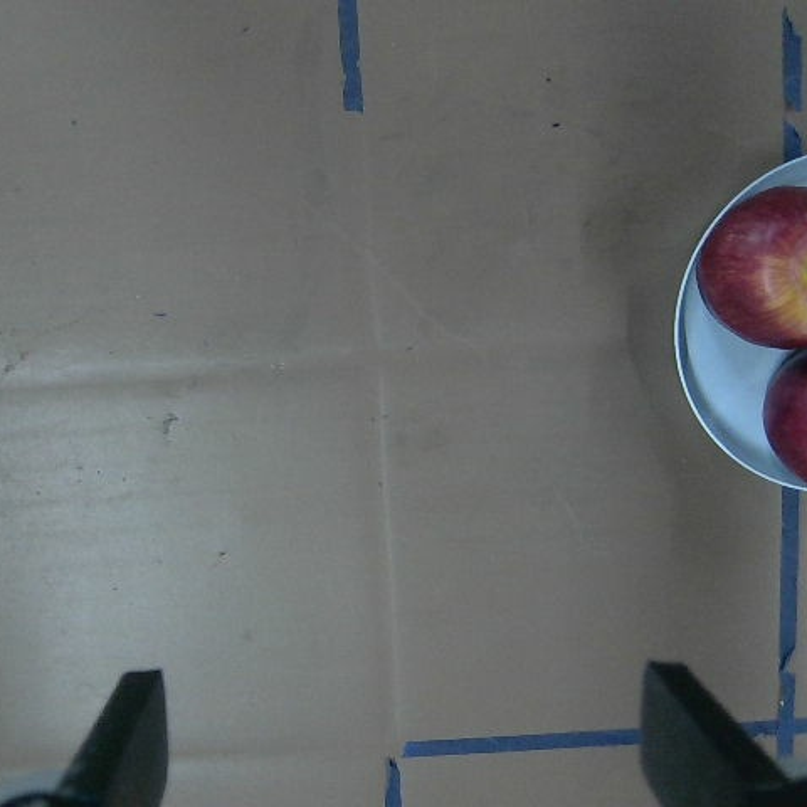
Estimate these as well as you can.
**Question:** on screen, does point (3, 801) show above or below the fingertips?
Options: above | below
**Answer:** below

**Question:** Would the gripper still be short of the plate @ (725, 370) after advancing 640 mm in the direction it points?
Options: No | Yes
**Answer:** No

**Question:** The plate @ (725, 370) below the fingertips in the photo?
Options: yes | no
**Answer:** no

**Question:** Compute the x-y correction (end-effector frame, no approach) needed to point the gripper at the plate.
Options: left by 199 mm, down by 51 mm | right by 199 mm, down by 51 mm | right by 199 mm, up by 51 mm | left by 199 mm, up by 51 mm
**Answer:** right by 199 mm, up by 51 mm

